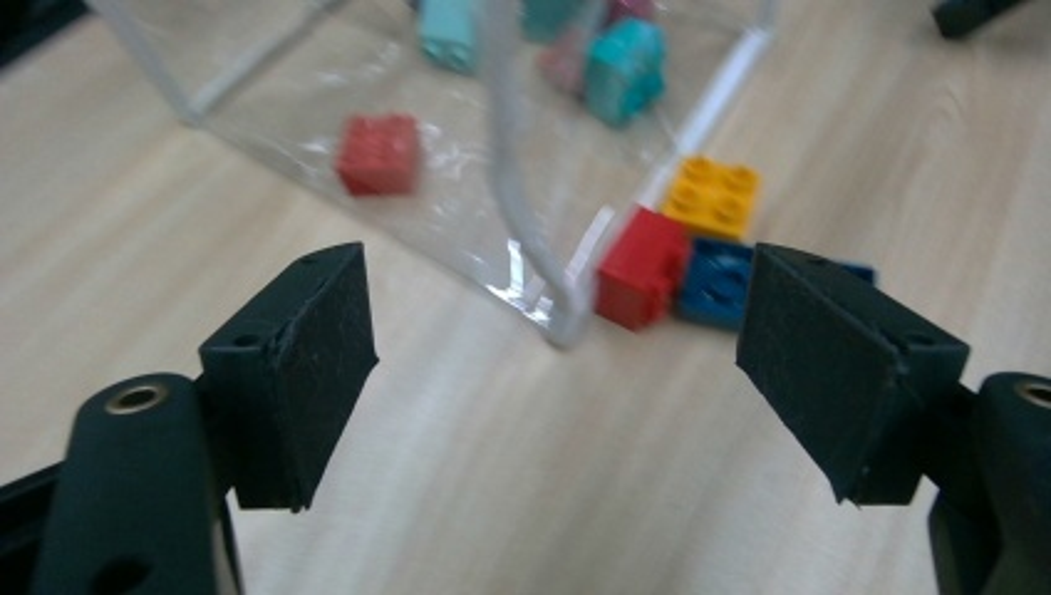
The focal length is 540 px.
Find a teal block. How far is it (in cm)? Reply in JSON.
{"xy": [625, 55], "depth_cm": 22.7}
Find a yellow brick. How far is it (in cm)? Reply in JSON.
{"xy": [710, 199], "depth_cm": 20.5}
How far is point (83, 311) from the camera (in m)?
0.24
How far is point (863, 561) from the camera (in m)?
0.16
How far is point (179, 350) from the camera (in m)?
0.22
